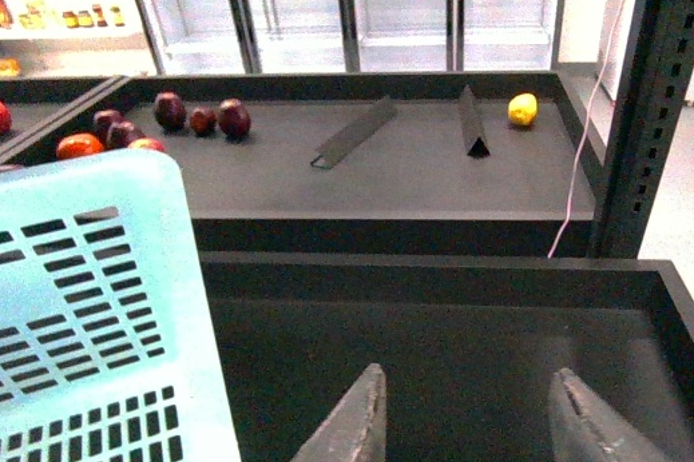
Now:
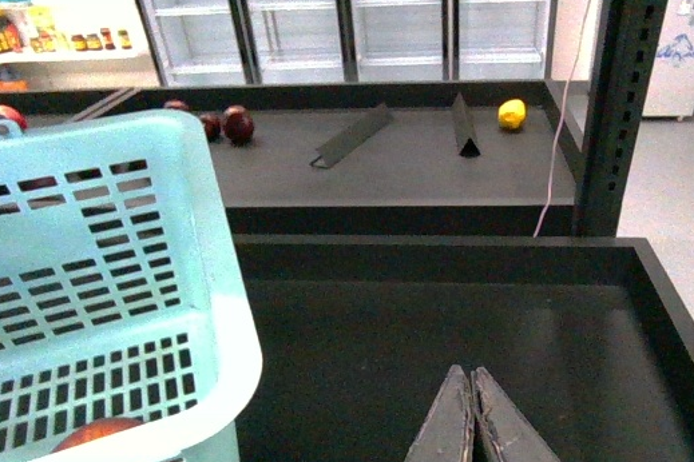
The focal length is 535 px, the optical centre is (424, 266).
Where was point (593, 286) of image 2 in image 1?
[613, 309]
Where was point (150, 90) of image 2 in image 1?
[141, 79]
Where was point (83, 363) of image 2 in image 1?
[58, 425]
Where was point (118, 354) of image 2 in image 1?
[97, 413]
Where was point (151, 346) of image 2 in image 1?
[134, 402]
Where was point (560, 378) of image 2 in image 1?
hidden
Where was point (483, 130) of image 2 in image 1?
[492, 126]
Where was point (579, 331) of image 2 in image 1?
[600, 363]
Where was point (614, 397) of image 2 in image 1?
hidden
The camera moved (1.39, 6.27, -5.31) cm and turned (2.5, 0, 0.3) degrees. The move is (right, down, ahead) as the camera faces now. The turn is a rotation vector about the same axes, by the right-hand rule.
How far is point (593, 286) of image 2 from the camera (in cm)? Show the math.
Same point in image 1: (613, 309)
Lens distortion: small
With the camera's turn undone = (613, 309) rotated by (-2.5, 0, -0.3) degrees = (614, 332)
Disparity in y = 332 - 286 = 46 px
Pixels from centre = 332 - 266 = 66 px
Depth = (focal length * move down - pixels from centre * move ahead) / disparity = (535 * 6.27 - 66 * (-5.31)) / 46 = (3354.45 - (-350.46)) / 46 = 3704.91 / 46 = 80.5 cm
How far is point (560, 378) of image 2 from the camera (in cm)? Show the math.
Same point in image 1: hidden, so can't triangulate
Depth by eye: about 64.8 cm
